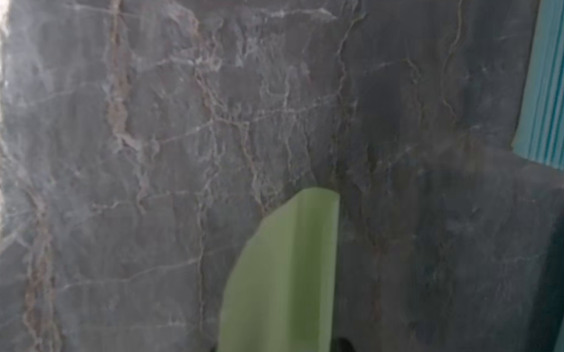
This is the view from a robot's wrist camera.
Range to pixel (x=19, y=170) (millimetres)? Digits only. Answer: 95
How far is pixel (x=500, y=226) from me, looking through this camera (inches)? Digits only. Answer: 5.4
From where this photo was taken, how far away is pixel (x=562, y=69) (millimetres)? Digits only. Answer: 111
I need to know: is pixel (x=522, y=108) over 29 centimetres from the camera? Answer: No.
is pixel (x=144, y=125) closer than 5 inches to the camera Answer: Yes.
